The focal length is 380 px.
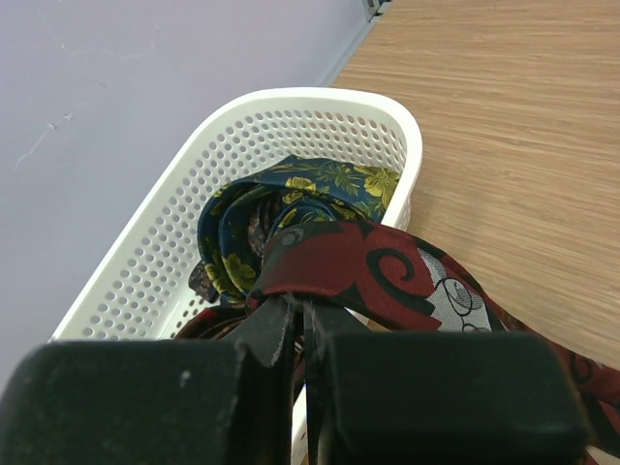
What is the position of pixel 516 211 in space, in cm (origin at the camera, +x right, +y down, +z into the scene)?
(16.0, -1.8, 29.4)

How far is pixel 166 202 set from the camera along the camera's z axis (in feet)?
1.194

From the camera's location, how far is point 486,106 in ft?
1.165

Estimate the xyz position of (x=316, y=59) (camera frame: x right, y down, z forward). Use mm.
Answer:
(8, -241, 522)

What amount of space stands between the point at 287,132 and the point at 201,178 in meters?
0.098

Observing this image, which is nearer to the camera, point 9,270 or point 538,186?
point 538,186

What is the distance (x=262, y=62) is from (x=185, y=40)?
0.340ft

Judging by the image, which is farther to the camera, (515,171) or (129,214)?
(129,214)

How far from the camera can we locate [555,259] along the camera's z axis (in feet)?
0.872

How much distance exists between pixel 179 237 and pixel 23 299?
0.150m

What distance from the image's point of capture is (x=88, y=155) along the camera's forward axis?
35.0 centimetres

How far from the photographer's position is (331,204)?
0.308 metres

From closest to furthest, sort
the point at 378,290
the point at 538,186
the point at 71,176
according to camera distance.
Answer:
the point at 378,290 < the point at 538,186 < the point at 71,176

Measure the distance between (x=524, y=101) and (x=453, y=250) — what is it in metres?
0.161

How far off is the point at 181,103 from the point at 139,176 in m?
0.090

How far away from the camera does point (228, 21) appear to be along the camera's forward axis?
0.407 meters

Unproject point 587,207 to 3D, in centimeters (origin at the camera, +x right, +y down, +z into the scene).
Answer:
(20.2, -2.0, 27.4)

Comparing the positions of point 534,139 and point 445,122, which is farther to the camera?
point 445,122

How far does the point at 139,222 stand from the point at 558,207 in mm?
350

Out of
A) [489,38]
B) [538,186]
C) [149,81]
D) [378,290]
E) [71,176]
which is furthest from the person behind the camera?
[489,38]

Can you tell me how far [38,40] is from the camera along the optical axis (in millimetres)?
294

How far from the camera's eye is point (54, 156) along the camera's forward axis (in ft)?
1.081

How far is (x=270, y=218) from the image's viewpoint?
357 mm
